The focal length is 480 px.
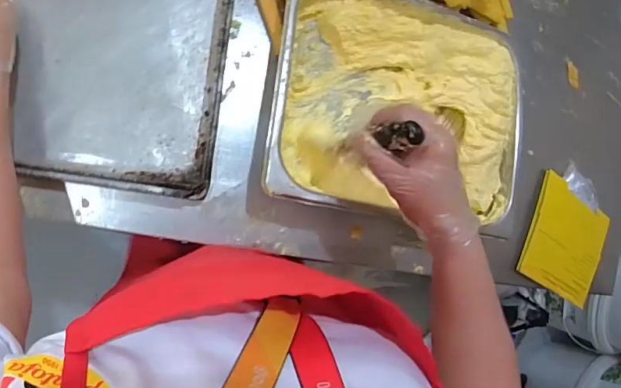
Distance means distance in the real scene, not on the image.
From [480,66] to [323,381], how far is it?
46.6 centimetres

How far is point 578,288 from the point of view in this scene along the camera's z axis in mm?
678

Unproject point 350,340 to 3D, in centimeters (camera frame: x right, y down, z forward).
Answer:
(2.9, 9.1, 29.6)

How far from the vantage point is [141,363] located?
8.82 inches

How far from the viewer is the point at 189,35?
1.681 feet

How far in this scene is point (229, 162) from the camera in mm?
552

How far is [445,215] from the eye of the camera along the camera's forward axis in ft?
1.32

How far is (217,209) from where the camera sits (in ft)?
1.81

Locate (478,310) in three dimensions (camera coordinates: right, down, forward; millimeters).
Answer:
(152, 97, 396)

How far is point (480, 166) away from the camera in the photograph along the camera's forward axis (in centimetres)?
56.2

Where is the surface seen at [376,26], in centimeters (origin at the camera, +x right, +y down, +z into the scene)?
(8.7, -19.7, 55.2)

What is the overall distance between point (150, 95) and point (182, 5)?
11.7cm

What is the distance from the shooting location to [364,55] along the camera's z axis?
1.854ft

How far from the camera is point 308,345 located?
28.0 centimetres
